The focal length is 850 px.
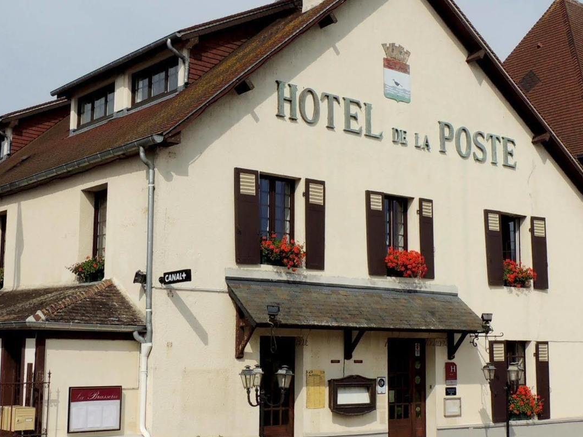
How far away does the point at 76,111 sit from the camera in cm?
1788

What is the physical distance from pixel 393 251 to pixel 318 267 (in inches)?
75.9

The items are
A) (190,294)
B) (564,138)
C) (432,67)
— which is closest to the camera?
(190,294)

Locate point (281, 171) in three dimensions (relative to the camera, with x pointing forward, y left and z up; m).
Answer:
(14.52, 0.18, 0.80)

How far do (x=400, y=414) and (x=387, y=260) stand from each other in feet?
9.72

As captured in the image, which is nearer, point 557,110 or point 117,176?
point 117,176

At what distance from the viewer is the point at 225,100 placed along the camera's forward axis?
545 inches

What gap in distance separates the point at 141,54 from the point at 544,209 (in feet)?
30.8

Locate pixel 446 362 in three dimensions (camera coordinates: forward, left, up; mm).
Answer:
(16524, -2992, -2793)

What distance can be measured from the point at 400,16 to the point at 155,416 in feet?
30.0

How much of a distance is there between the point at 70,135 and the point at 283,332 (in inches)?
266

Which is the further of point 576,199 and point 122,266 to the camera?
point 576,199

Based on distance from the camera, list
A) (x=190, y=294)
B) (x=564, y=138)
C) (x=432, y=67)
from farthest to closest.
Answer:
1. (x=564, y=138)
2. (x=432, y=67)
3. (x=190, y=294)

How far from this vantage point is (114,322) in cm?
1223

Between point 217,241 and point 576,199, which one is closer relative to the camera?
point 217,241

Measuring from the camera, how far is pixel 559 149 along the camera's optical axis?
749 inches

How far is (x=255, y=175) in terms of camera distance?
14043 mm

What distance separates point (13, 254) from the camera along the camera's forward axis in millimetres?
16694

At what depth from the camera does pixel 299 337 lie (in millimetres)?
14499

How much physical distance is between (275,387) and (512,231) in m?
7.00

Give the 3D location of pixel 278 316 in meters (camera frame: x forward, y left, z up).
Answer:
(12.91, 0.19, -1.48)

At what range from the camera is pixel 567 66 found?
2258cm

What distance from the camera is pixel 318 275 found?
14741mm
